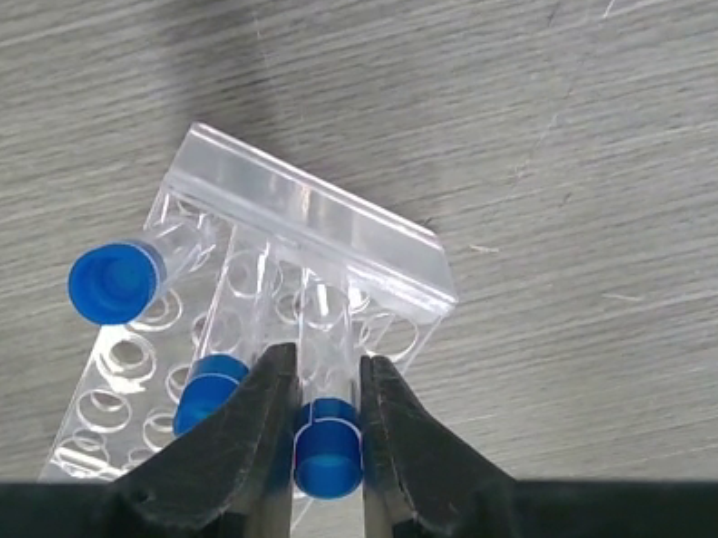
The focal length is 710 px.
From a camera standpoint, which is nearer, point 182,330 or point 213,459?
point 213,459

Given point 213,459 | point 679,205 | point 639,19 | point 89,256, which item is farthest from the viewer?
point 679,205

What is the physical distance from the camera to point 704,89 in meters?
0.187

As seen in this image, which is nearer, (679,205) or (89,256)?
(89,256)

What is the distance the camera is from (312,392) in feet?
0.449

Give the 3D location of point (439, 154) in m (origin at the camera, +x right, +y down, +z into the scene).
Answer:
(0.022, -0.031, 0.192)

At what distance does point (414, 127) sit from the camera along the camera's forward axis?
188 millimetres

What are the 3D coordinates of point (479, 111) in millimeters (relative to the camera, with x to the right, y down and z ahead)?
(31, -41, 187)

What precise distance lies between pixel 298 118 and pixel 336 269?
40 millimetres

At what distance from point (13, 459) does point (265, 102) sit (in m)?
0.154

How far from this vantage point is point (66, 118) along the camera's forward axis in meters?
0.183

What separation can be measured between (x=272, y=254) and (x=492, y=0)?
0.083 metres

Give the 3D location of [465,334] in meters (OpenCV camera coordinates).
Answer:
(0.033, 0.020, 0.221)

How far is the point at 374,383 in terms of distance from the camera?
0.122m

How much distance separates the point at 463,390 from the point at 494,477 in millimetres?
150

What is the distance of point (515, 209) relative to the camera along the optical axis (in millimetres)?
201

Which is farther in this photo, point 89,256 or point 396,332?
point 396,332

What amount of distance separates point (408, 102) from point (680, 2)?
0.070 metres

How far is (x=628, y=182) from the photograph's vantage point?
0.199m

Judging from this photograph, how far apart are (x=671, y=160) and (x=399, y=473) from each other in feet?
0.488

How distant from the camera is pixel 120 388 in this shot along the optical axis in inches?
8.32

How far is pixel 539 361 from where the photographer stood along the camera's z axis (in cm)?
22.7

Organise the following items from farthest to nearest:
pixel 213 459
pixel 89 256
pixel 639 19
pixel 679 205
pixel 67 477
pixel 67 477, pixel 679 205, pixel 639 19, pixel 89 256, pixel 213 459
